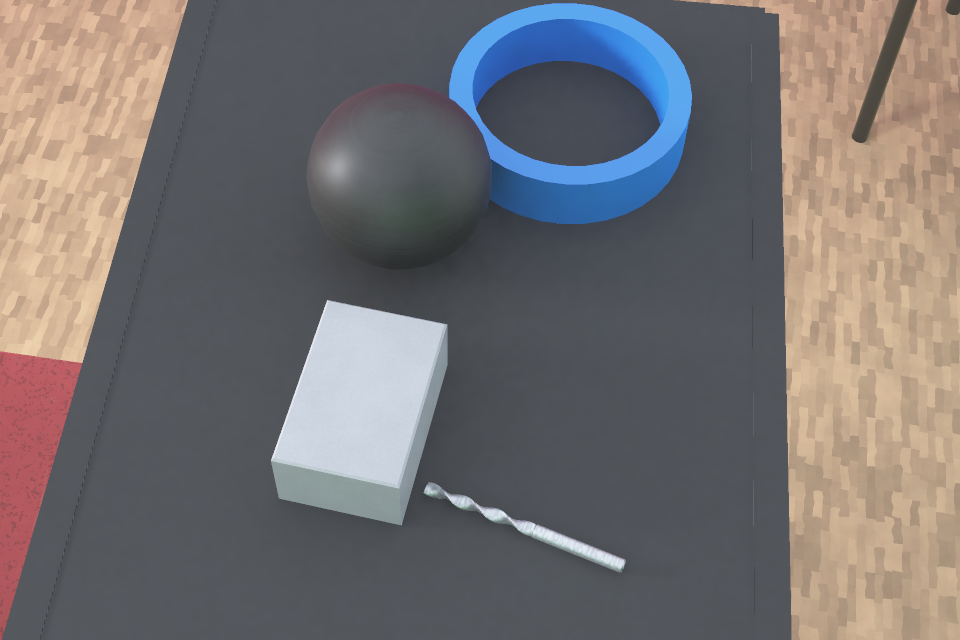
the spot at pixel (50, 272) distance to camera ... 2.371 metres.
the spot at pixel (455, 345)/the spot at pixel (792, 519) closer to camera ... The spot at pixel (455, 345).
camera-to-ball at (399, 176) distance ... 0.498 metres.
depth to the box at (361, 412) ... 0.483 metres.
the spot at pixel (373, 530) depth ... 0.491 metres.
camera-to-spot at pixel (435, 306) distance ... 0.541 metres.
